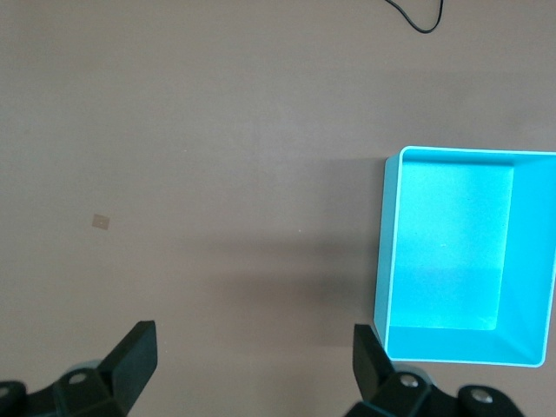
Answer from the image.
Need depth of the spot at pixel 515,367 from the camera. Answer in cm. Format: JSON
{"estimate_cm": 60.8}
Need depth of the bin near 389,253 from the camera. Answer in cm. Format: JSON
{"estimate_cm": 50.9}
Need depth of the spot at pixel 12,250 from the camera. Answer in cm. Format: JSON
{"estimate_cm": 60.1}
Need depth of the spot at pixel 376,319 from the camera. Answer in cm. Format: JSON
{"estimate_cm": 58.0}
